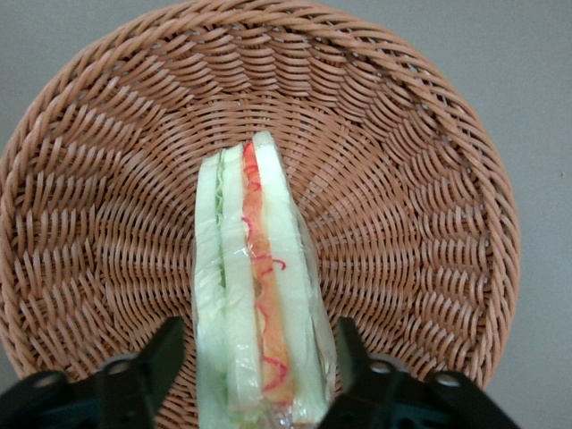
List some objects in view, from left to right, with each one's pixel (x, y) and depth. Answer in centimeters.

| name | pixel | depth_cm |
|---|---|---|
| wrapped sandwich | [266, 355] | 12.8 |
| brown wicker basket | [405, 198] | 22.4 |

